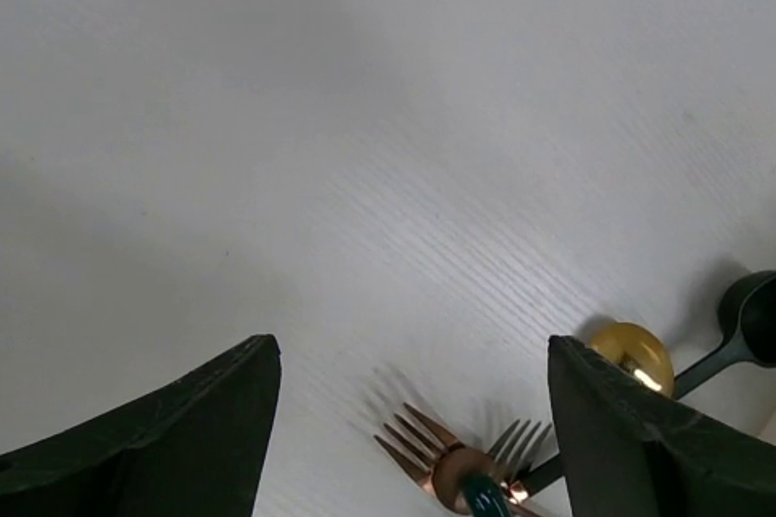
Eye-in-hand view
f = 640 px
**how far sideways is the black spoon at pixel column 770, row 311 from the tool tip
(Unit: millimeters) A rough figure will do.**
174 mm right

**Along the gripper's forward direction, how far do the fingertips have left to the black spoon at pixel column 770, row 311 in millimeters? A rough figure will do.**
103 mm

